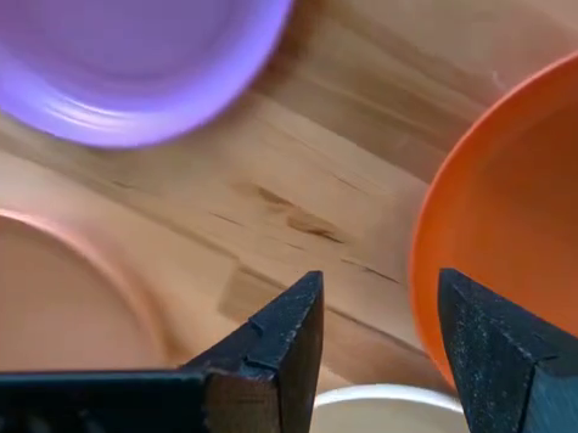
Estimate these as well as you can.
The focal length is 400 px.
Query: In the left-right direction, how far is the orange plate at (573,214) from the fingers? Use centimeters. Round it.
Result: 10 centimeters right
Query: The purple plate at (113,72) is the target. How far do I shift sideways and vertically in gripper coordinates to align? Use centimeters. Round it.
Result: 13 centimeters left / 6 centimeters up
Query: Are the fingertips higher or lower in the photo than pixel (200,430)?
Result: higher
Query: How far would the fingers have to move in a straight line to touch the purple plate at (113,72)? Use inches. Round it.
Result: 7 inches
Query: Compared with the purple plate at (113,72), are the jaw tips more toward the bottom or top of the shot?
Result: bottom
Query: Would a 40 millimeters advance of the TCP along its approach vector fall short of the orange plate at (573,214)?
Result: yes
